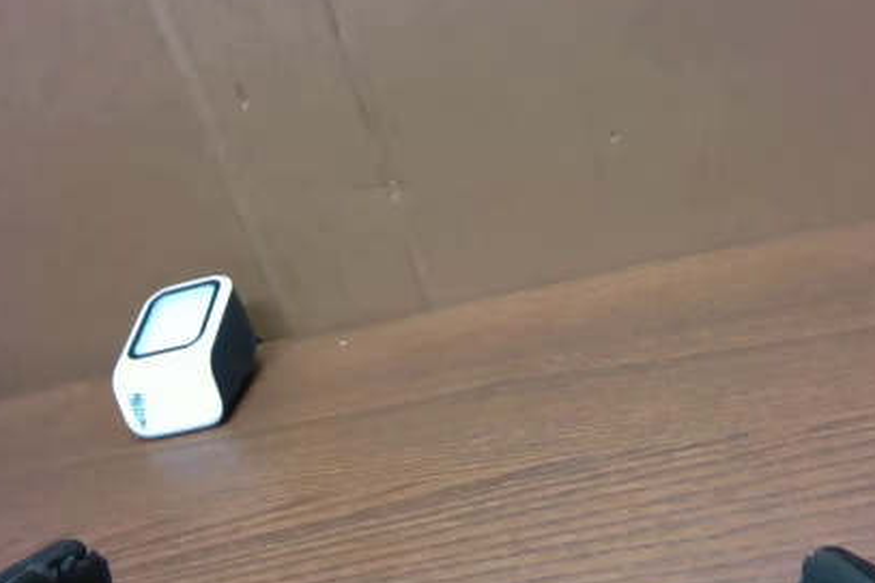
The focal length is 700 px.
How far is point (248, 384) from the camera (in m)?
0.622
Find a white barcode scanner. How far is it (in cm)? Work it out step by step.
Position in the image: (183, 368)
Edges: (114, 375), (254, 340)
Apparent size = sqrt((254 - 114)^2 + (375 - 340)^2) = 144 px
Physical size: about 11.8 cm
Distance from the camera = focal length * physical size / apparent size = 700 * 11.8 / 144 = 57.4 cm
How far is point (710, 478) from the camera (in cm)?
35.8
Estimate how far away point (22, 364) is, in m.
0.783
